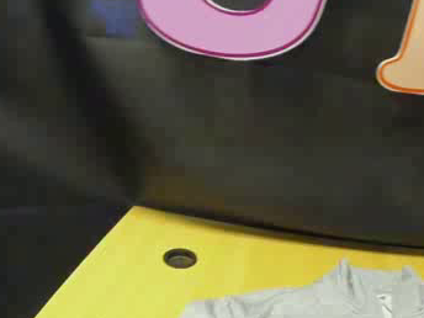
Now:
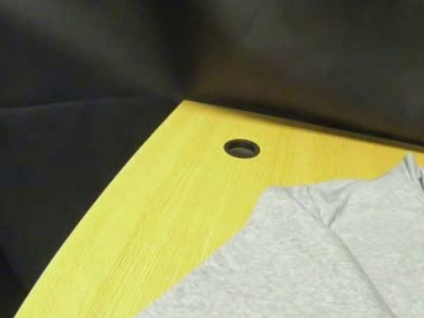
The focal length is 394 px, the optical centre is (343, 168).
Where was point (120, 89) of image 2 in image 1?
[73, 195]
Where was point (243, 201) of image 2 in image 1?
[172, 311]
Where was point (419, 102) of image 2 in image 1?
[354, 201]
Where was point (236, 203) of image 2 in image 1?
[165, 313]
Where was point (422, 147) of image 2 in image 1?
[367, 245]
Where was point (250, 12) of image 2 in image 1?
[179, 124]
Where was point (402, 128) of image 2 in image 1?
[341, 227]
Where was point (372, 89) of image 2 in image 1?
[305, 192]
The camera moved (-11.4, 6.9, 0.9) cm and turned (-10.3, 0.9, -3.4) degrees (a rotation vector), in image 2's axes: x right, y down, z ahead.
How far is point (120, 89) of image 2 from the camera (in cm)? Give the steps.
Same point in image 1: (73, 195)
Lens distortion: too large to triangulate
Estimated depth ≈ 54.2 cm
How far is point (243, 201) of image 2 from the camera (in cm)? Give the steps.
Same point in image 1: (172, 311)
Lens distortion: too large to triangulate
Estimated depth ≈ 44.1 cm
